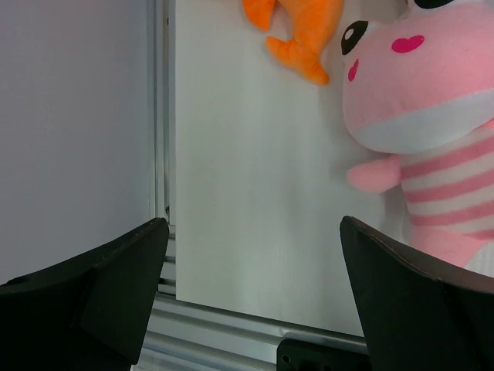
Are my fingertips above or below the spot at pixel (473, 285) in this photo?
The fingertips appear above the spot at pixel (473, 285) in the photo.
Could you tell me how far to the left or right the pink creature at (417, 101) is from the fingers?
9.7 centimeters right, roughly.
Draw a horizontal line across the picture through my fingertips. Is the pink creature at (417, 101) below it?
No.
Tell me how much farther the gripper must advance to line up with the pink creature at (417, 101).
Looks like 7.1 centimeters.
